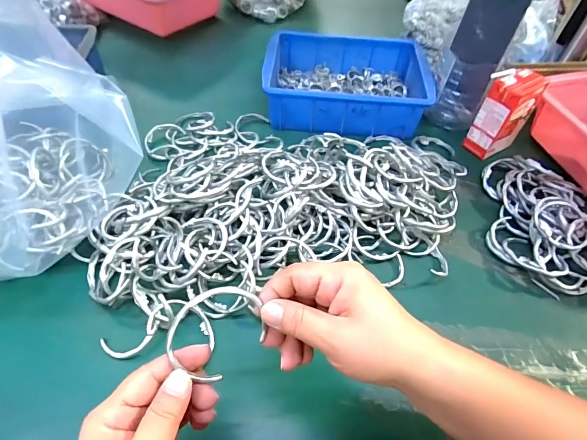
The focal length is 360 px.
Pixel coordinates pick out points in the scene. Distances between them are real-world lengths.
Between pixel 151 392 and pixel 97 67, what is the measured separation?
0.55m

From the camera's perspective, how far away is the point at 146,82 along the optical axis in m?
0.62

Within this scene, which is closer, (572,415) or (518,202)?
(572,415)

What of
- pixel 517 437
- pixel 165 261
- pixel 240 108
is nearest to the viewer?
pixel 517 437

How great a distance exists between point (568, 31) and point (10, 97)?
2.649 ft

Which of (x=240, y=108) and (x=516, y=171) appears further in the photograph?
(x=240, y=108)

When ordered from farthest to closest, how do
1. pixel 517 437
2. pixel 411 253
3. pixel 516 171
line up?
1. pixel 516 171
2. pixel 411 253
3. pixel 517 437

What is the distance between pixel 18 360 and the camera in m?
0.33

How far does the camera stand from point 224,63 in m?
0.67

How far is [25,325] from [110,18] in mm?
645

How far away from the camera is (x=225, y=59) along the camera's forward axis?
0.67 m

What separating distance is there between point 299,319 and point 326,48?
518mm

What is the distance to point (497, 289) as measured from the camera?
1.300 feet

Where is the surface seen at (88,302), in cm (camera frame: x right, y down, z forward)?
(-20.9, 8.4, 36.3)

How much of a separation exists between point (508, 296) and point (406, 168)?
180 millimetres

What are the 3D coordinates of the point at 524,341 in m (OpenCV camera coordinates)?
(0.233, 0.123, 0.360)

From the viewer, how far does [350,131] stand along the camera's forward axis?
538 millimetres

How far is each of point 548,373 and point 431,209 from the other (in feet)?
0.66

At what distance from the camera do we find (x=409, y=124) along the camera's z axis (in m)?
0.52

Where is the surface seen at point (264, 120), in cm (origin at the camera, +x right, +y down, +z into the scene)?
(-4.5, -15.5, 55.6)

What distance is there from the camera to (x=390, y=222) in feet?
1.38

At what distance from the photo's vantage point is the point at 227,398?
0.35 meters

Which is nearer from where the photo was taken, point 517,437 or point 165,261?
point 517,437
